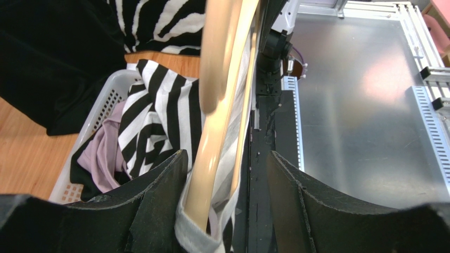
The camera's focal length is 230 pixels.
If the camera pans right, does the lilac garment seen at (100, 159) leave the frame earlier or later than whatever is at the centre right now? earlier
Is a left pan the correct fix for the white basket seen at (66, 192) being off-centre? yes
